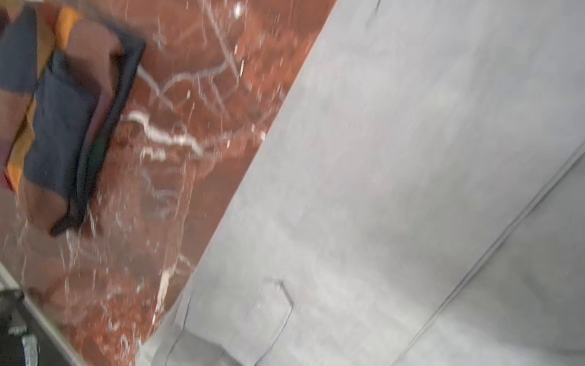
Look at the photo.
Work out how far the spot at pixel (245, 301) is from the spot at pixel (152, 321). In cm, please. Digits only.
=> 11.1
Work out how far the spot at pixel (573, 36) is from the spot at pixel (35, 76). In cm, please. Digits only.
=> 43.7
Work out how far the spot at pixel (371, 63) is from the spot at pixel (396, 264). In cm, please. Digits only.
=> 11.5
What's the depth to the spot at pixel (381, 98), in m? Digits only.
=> 0.194
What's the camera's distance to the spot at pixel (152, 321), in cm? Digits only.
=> 27.2
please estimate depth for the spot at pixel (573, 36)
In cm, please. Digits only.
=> 15.3
